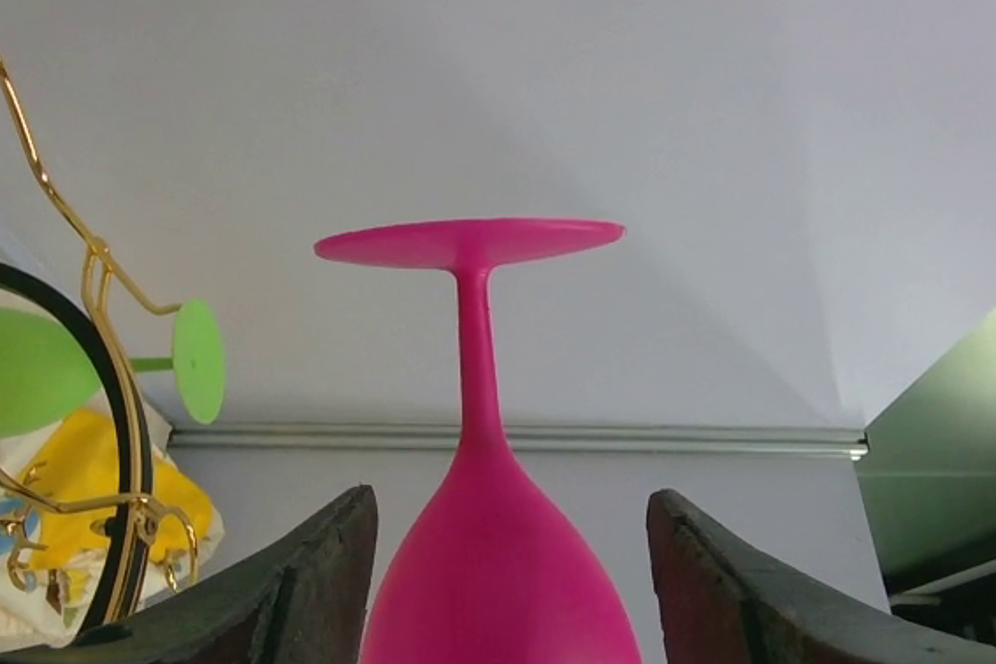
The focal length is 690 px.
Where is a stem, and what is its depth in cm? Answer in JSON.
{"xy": [482, 418], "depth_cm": 14.1}
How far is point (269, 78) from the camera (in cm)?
46.6
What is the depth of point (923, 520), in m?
1.82
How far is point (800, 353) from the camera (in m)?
0.78
